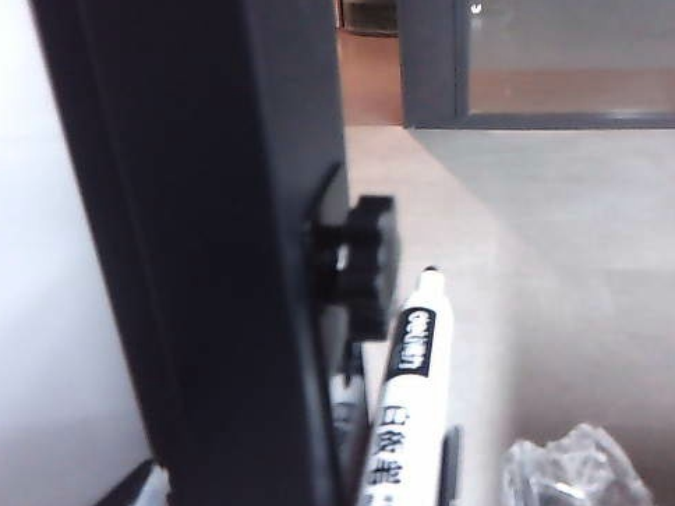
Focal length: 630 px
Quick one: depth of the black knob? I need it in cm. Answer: 9.5 cm
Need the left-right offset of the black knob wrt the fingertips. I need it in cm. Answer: right by 0.3 cm
